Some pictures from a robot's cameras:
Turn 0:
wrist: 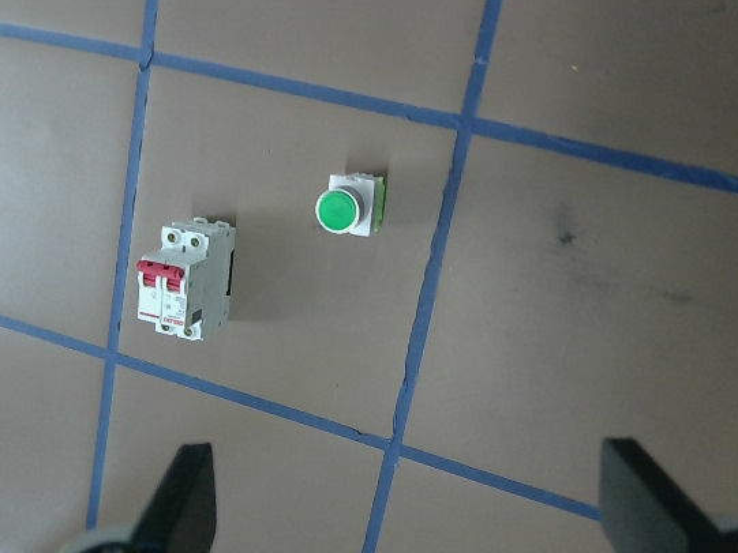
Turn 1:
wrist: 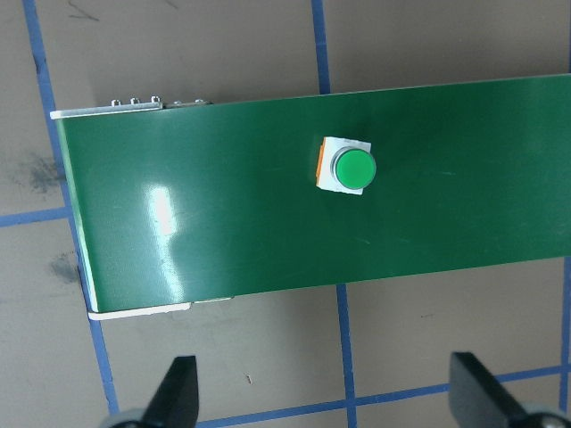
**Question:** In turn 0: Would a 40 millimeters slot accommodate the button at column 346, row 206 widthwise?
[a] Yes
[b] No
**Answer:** a

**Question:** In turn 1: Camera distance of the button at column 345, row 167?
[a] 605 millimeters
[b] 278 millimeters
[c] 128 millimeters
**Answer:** b

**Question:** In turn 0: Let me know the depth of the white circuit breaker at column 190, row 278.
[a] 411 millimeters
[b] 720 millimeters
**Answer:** a

